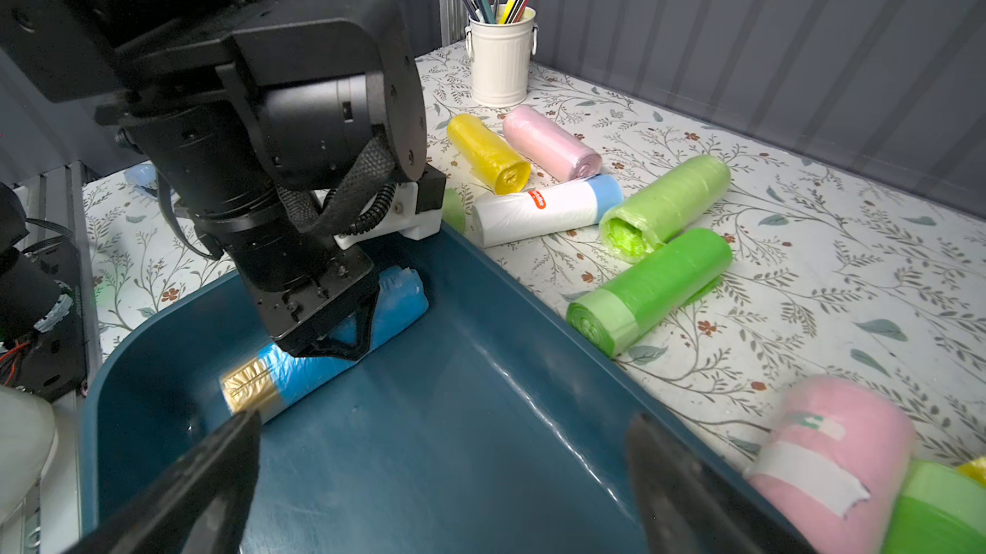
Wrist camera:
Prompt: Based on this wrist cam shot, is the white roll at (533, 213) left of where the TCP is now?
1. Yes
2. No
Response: 2

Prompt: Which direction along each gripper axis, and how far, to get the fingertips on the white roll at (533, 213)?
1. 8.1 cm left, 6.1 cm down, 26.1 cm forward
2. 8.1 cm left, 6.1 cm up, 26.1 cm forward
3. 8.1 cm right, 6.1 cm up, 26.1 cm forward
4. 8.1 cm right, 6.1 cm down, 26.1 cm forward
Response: 4

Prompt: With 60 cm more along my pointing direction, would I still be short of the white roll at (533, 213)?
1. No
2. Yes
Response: 1

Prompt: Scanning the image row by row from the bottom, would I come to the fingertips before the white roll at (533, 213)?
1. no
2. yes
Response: 2

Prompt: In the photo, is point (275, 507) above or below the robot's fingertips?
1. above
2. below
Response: 2

